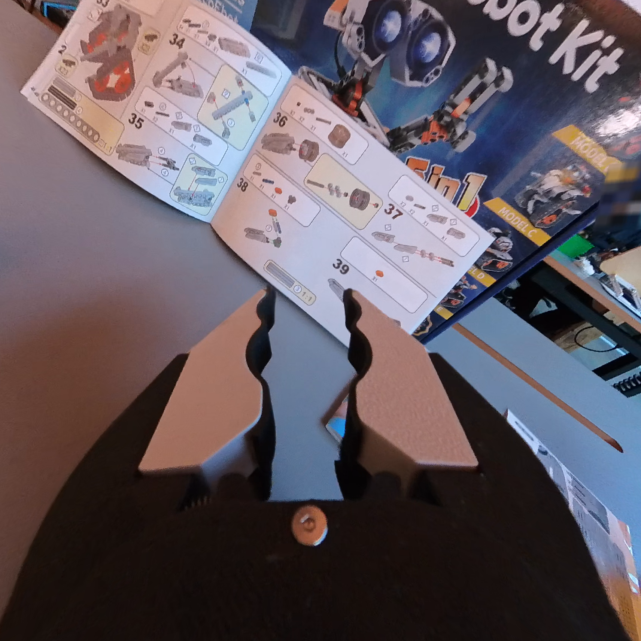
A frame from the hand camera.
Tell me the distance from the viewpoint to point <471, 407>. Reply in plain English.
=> Around 77 mm.
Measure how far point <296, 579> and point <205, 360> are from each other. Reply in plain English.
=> Looks like 61 mm.
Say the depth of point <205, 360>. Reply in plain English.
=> 90 mm.
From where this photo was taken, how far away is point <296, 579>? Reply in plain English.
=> Approximately 45 mm.
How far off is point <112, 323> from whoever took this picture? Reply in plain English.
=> It's roughly 157 mm from the lens.
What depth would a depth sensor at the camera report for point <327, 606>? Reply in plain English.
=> 42 mm from the camera.
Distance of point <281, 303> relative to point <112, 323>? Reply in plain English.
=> ~111 mm
